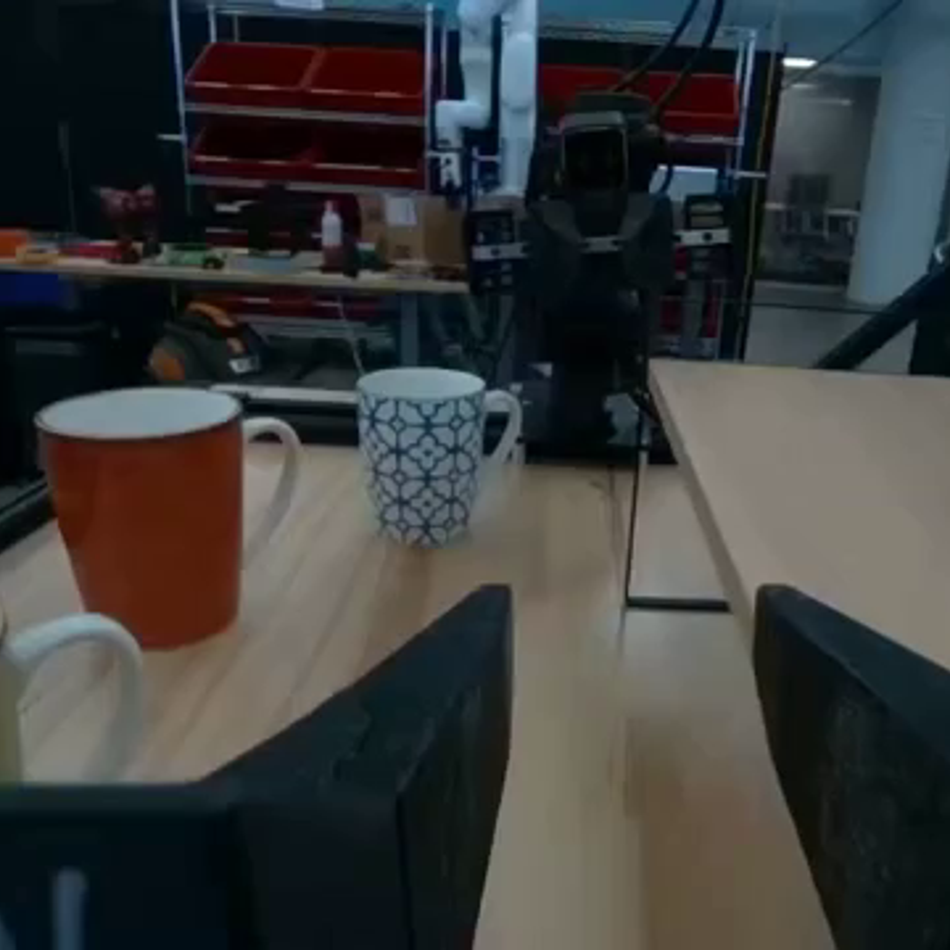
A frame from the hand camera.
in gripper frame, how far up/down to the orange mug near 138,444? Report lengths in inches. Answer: down by 2.5
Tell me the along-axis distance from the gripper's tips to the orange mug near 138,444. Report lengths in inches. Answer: 11.1
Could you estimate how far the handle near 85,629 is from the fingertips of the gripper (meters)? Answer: 0.249
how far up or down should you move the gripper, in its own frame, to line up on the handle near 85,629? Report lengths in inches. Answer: down by 3.5
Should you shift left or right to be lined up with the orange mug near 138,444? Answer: left
